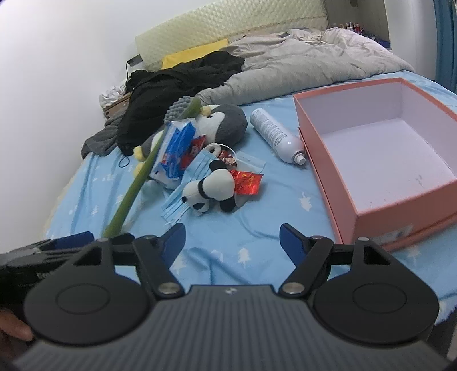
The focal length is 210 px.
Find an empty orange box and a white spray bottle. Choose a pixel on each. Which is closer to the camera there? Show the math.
Empty orange box: at (328, 160), depth ≈ 25.5 cm
White spray bottle: at (276, 134), depth ≈ 45.4 cm
Depths: 25.5 < 45.4
Closer: empty orange box
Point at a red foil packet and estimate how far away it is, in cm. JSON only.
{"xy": [246, 181], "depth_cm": 41.2}
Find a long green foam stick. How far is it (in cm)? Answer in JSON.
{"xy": [138, 178], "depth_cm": 45.9}
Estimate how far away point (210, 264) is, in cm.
30.5
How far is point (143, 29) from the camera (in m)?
1.59
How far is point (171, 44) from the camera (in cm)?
164.7
